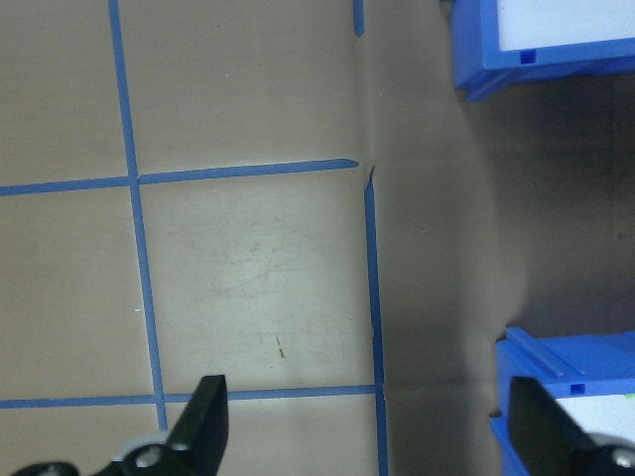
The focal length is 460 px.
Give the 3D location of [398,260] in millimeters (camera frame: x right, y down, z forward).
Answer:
(78, 22, 468)

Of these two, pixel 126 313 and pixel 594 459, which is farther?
pixel 126 313

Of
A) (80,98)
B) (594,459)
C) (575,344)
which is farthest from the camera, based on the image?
(80,98)

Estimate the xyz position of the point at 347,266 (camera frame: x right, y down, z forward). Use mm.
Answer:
(27, 29, 472)

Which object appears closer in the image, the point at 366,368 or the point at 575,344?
the point at 575,344

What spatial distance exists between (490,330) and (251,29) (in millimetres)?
386

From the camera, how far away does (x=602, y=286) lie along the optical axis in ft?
1.505

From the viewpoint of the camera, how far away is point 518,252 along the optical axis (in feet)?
1.509

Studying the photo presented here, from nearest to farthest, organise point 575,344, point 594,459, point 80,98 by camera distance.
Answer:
point 594,459 < point 575,344 < point 80,98

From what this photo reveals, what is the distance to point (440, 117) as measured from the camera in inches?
17.69

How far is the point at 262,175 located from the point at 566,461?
15.64 inches

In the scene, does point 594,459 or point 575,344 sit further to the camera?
point 575,344

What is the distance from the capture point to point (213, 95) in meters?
0.461

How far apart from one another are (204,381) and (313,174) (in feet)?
1.132

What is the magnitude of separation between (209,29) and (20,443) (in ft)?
1.651

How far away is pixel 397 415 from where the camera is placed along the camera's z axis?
48.8 centimetres

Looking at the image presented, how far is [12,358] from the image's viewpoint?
1.667 feet

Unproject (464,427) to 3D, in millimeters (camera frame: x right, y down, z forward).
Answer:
(151, 200, 485)

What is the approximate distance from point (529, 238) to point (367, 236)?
0.161 metres

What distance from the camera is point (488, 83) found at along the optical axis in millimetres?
386

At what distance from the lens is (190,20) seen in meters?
0.453

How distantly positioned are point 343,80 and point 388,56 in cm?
4.9

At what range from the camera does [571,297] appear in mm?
462
